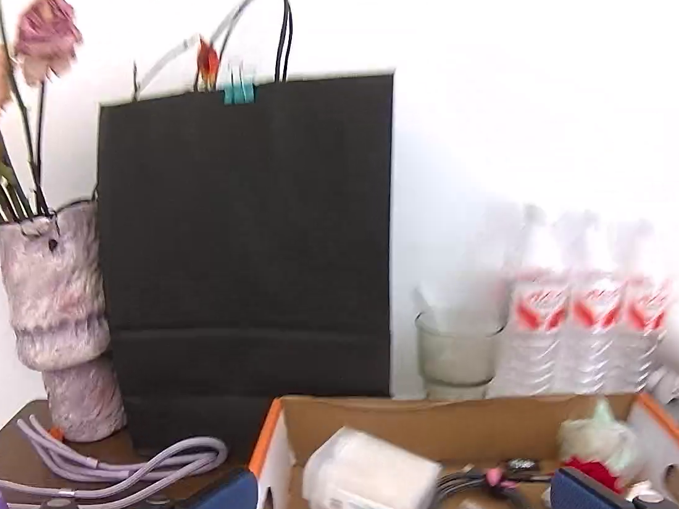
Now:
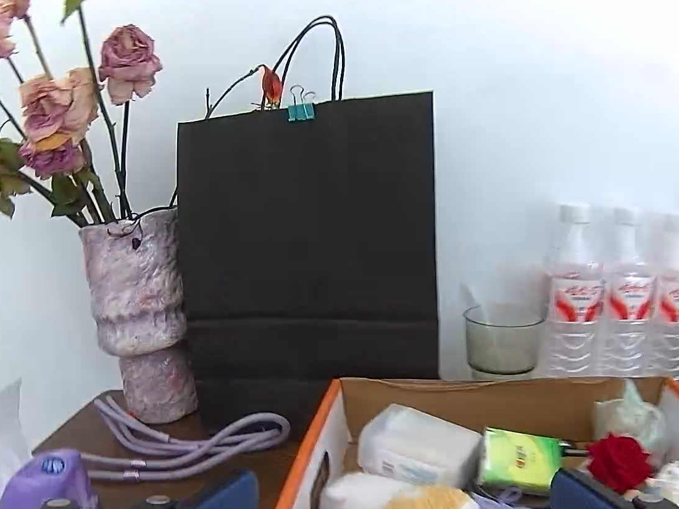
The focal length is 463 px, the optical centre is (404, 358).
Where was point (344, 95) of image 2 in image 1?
[289, 75]
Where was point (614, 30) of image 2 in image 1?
[594, 16]
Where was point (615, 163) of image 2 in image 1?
[585, 159]
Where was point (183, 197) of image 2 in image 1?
[105, 190]
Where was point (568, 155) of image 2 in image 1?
[535, 148]
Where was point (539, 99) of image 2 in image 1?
[508, 85]
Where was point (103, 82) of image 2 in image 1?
[17, 61]
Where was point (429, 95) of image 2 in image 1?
[389, 77]
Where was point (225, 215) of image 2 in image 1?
[150, 212]
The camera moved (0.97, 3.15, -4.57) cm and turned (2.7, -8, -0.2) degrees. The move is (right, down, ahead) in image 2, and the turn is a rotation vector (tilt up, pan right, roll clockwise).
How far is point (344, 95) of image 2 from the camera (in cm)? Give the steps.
In image 1: (289, 75)
Lens distortion: too large to triangulate
Estimated depth: about 43.7 cm
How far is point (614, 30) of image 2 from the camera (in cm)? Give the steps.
In image 1: (594, 16)
Lens distortion: too large to triangulate
Estimated depth: about 38.3 cm
